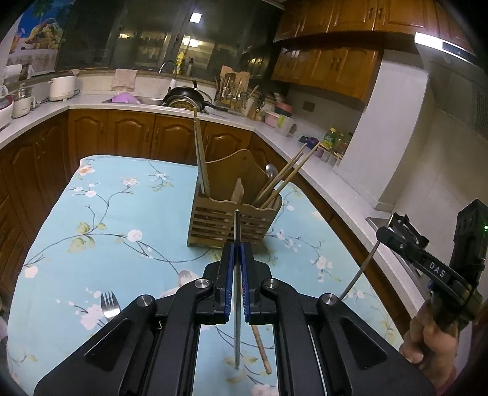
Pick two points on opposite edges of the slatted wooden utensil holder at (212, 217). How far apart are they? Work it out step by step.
Actual size ~ 14.3 cm
Opposite edges: (191, 213), (269, 226)
Size in pixels = sqrt((269 - 191)**2 + (226 - 213)**2) = 79 px
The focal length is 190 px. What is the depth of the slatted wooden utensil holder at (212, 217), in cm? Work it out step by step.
Distance = focal length * actual size / size in pixels = 190 * 14.3 / 79 = 34.4 cm
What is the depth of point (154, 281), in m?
0.260
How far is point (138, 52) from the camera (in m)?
1.212
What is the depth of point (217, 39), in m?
1.353
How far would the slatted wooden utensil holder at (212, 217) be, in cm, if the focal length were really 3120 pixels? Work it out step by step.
Distance = focal length * actual size / size in pixels = 3120 * 14.3 / 79 = 564.8 cm
